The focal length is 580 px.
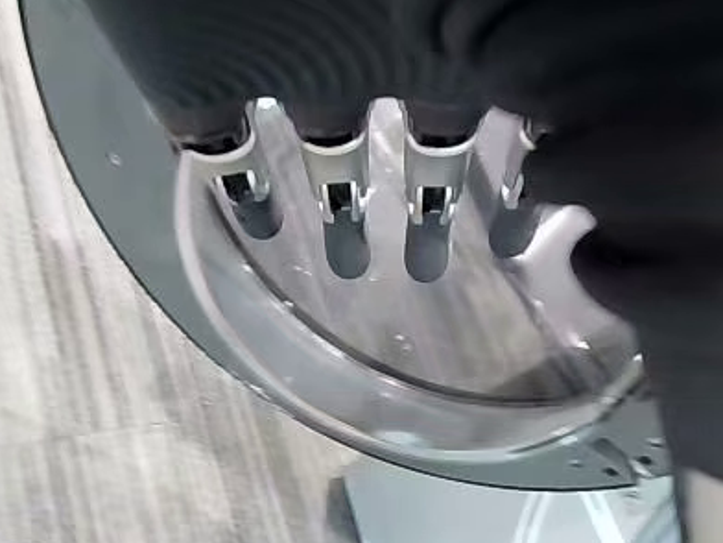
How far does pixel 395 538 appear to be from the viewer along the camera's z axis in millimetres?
576

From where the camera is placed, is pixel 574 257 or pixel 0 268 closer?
pixel 574 257

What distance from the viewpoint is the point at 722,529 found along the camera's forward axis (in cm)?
8.2

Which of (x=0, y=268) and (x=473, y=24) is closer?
(x=473, y=24)

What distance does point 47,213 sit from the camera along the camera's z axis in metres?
0.67

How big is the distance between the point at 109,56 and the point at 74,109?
38 millimetres

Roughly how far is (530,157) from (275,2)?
35mm

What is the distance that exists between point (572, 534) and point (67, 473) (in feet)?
1.48

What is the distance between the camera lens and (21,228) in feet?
2.11

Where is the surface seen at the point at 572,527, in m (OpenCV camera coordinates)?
(0.165, 0.199, 0.422)

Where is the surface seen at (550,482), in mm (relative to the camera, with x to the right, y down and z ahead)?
(136, 151, 393)

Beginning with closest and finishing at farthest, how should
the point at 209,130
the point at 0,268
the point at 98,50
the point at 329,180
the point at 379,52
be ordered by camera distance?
the point at 379,52 → the point at 209,130 → the point at 329,180 → the point at 98,50 → the point at 0,268

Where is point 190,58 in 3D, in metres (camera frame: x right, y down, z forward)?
(-0.021, -0.026, 0.079)

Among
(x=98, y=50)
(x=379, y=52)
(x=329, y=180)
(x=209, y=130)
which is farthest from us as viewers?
(x=98, y=50)

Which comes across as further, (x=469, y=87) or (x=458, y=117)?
(x=458, y=117)

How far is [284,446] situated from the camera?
0.66 m

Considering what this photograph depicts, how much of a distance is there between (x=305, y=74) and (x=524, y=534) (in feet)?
1.52

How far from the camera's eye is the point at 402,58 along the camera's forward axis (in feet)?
0.25

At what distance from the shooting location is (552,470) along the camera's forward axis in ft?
1.26

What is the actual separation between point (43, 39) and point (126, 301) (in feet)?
1.43

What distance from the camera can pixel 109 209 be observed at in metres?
0.33

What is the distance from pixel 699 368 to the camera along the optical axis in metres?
0.07

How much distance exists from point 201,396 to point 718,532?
2.004 feet
